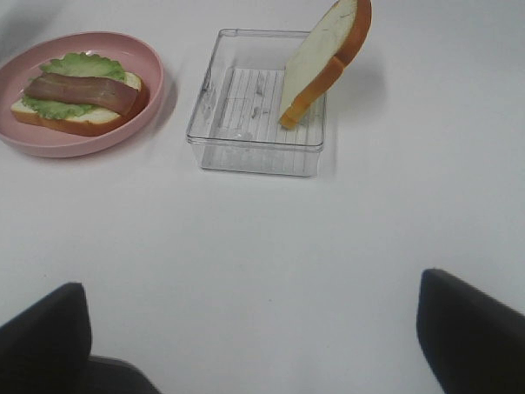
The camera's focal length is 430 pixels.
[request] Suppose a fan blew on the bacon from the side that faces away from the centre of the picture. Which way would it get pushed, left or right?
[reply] right
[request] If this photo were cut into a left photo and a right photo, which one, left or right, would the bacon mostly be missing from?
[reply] right
